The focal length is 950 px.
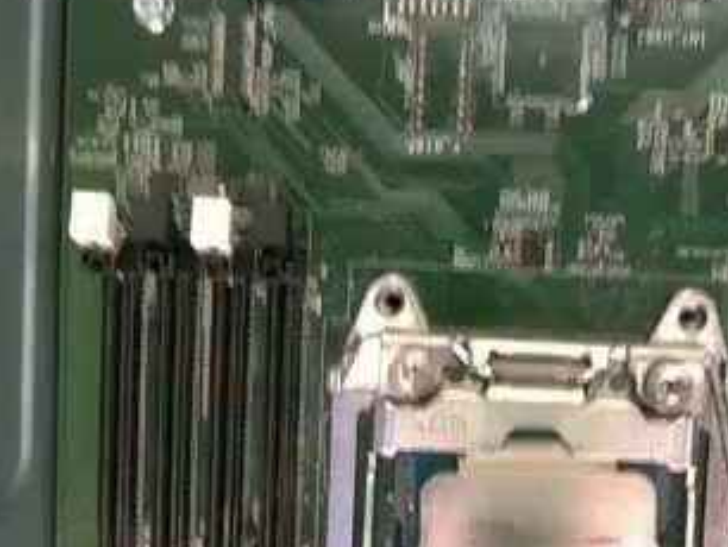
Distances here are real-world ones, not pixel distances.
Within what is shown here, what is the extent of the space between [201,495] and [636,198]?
98mm

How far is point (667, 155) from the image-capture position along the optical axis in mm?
170

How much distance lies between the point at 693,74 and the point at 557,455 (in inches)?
2.90

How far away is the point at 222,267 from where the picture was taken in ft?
0.555

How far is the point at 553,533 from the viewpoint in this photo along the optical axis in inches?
6.50

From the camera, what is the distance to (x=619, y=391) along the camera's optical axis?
166 mm

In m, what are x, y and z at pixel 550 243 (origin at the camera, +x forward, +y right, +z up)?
(0.172, 0.035, 0.005)

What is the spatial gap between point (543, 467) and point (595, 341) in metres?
0.025

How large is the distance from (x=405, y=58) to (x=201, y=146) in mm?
41

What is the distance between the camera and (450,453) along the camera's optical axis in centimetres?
16.8

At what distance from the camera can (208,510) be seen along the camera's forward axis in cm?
17.9

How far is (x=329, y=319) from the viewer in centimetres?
17.7

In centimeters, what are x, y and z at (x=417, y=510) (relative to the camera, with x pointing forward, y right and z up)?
(17.0, 1.0, -4.3)

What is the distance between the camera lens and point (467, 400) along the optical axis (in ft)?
0.552

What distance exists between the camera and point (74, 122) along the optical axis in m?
0.183

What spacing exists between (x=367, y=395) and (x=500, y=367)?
2.5 centimetres

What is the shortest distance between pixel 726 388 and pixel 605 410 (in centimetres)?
2.4

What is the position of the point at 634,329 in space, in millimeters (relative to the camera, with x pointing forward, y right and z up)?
(170, 50, -10)
